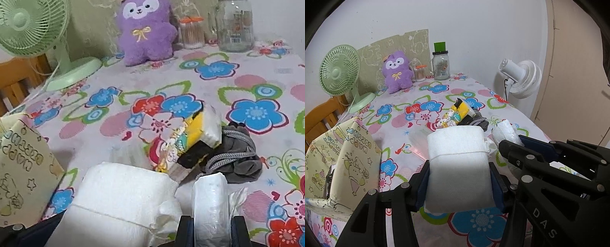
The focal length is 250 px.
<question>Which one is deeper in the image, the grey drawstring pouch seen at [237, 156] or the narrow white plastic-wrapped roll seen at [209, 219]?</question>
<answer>the grey drawstring pouch</answer>
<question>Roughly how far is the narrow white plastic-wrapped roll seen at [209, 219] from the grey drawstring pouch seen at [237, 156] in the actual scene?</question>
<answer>10.7 centimeters</answer>
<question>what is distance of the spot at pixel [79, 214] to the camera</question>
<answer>13.1 centimeters</answer>
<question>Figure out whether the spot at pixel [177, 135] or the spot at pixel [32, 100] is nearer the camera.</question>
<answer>the spot at pixel [177, 135]</answer>
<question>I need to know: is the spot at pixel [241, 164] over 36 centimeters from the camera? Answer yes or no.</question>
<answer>no</answer>
